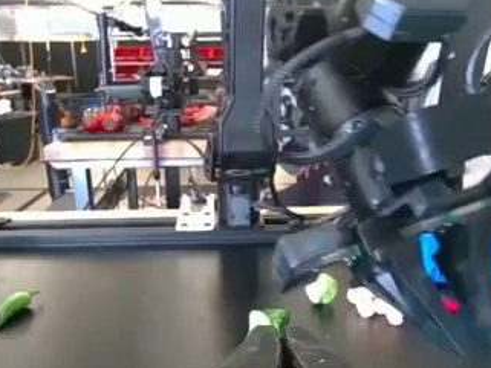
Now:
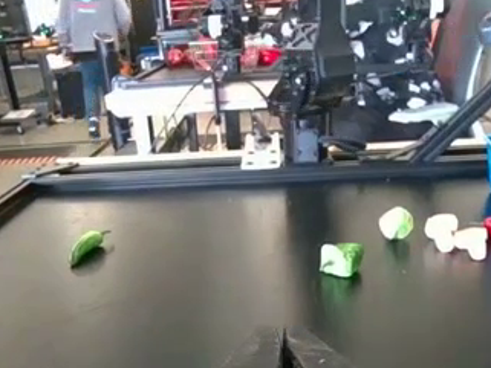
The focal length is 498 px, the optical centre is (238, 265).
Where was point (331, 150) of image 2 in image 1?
[262, 214]
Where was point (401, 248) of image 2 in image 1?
[326, 312]
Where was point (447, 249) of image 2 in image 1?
[367, 314]
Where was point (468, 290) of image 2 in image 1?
[388, 353]
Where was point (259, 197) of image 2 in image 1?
[193, 258]
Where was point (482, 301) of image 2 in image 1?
[398, 366]
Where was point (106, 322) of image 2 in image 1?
out of view
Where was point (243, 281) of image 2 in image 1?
[173, 346]
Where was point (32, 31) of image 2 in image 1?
out of view
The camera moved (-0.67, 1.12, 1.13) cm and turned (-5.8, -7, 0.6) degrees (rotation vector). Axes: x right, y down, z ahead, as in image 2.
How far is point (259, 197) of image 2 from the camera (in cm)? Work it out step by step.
In image 1: (193, 258)
Lens distortion: small
With the camera's turn undone = (193, 258) rotated by (5.8, 7, -0.6) degrees = (254, 208)
Parallax in y = 208 - 197 = 11 px
Pixels from centre = 208 - 265 = -57 px
Depth = (focal length * move down - pixels from centre * move ahead) / parallax = (498 * 1.12 - (-57) * 1.13) / 11 = (557.76 - (-64.41)) / 11 = 622.17 / 11 = 56.6 cm
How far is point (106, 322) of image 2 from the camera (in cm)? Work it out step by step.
In image 1: out of view, so can't triangulate
Estimated depth: about 35.0 cm
